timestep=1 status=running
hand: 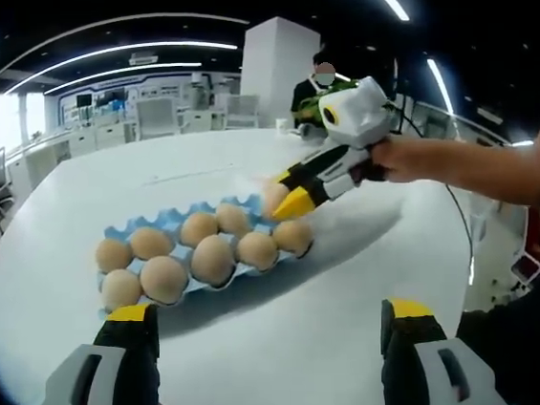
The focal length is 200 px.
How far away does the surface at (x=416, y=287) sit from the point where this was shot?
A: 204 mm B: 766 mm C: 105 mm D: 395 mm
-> A
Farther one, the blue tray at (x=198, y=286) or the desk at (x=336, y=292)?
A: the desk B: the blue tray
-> A
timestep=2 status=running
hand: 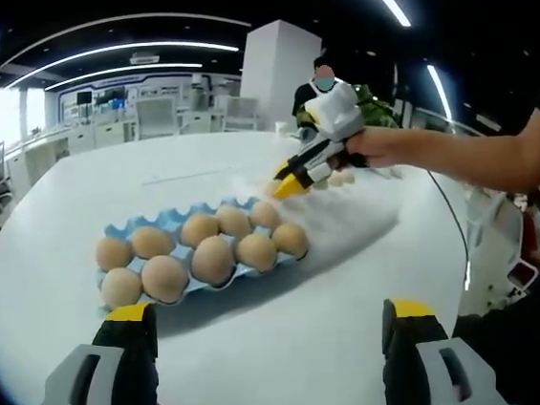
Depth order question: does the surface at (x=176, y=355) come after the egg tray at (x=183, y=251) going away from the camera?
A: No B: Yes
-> A
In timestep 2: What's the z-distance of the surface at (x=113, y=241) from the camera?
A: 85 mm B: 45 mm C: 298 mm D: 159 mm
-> D
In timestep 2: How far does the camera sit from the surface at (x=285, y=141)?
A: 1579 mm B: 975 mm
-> B
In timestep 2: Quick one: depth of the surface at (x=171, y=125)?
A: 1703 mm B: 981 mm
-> A
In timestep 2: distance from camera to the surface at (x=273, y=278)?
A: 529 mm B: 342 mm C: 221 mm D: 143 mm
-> C
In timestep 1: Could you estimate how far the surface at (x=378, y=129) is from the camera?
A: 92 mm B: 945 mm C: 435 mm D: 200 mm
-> D
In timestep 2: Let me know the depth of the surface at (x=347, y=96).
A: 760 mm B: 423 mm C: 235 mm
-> C
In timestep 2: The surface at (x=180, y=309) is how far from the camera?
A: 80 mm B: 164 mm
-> B
